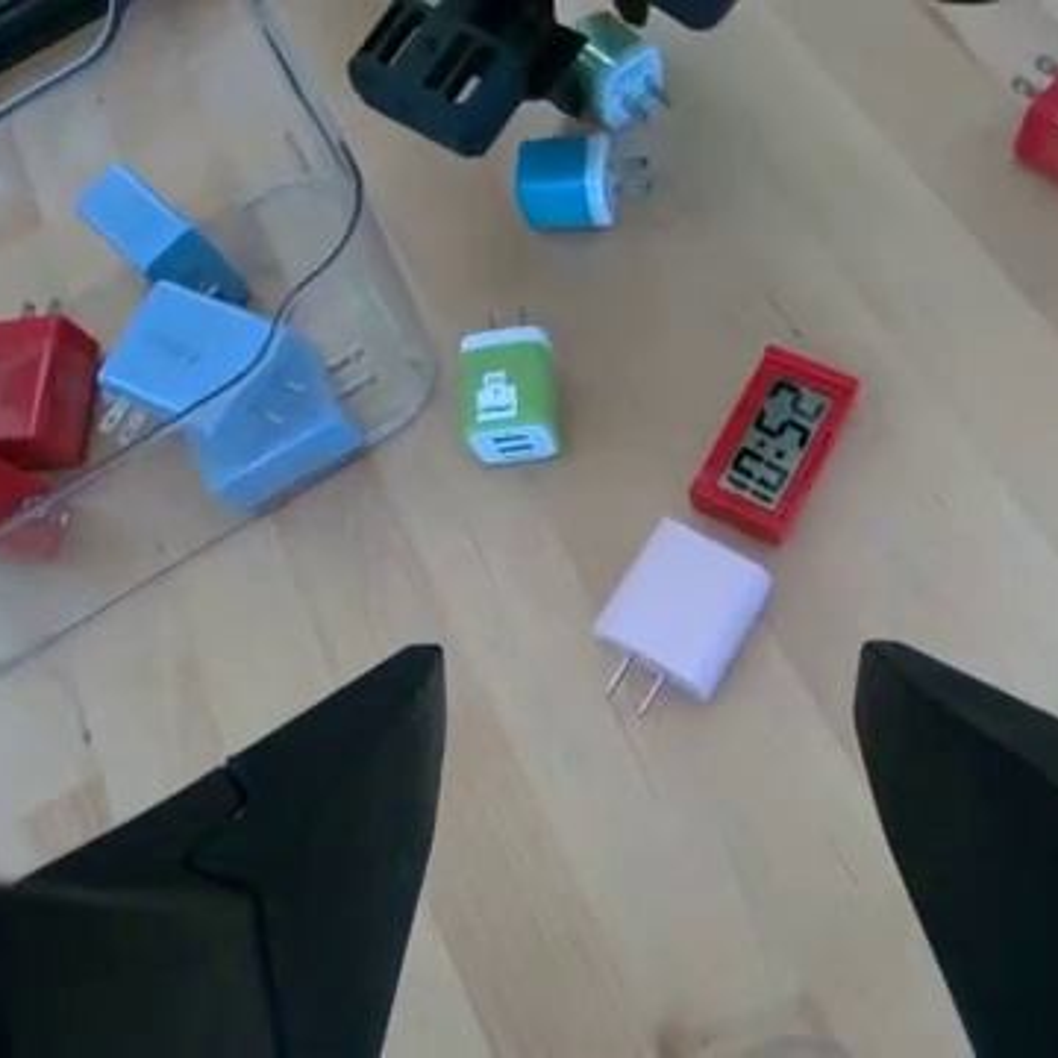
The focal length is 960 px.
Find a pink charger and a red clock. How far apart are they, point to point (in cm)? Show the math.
Pink charger: at (683, 606), depth ≈ 30.1 cm
Red clock: at (756, 480), depth ≈ 32.3 cm
Gap in the image plane ≈ 4.9 cm
Depth gap = 32.3 − 30.1 = 2.2 cm
Distance = √(gap in the image plane² + depth gap²) = √(4.9² + 2.2²) = 5.4 cm
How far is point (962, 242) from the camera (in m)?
0.351
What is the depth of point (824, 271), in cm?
35.9
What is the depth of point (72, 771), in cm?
35.1
